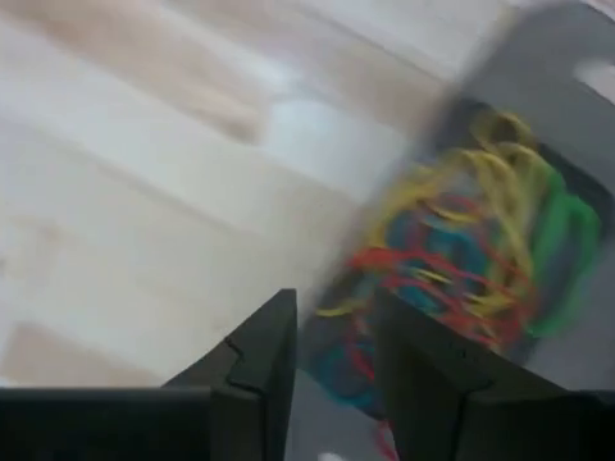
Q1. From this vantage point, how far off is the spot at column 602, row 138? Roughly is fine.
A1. 0.23 m

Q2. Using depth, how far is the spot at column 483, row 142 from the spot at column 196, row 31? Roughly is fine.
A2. 0.17 m

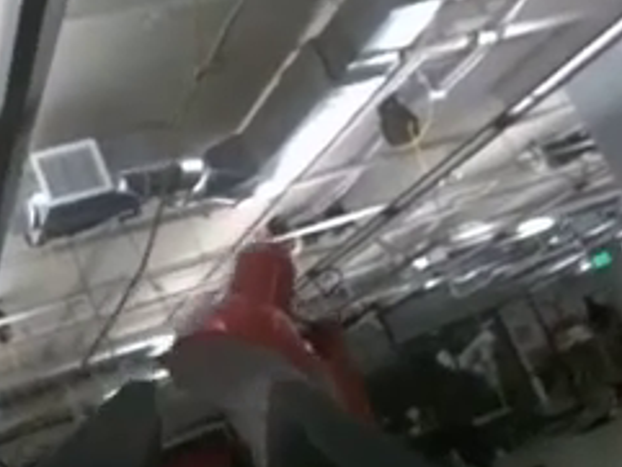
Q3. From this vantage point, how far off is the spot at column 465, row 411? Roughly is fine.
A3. 4.59 m

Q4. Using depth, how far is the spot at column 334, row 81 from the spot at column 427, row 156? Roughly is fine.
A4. 1.48 m

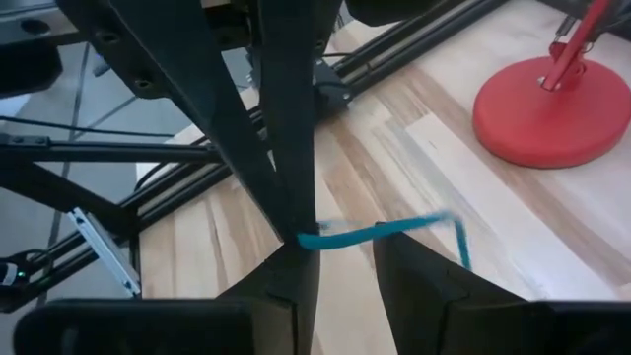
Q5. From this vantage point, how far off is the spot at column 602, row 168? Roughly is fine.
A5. 0.32 m

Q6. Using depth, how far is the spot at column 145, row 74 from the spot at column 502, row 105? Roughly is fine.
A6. 0.39 m

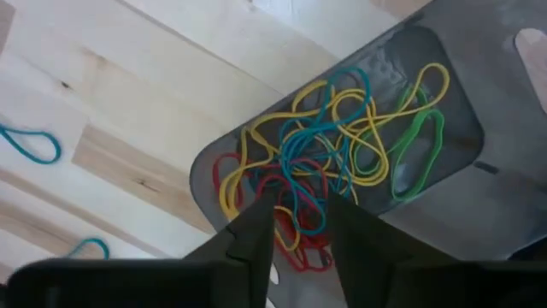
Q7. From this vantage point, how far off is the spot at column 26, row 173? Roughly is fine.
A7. 0.23 m

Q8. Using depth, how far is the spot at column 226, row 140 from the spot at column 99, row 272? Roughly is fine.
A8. 0.19 m

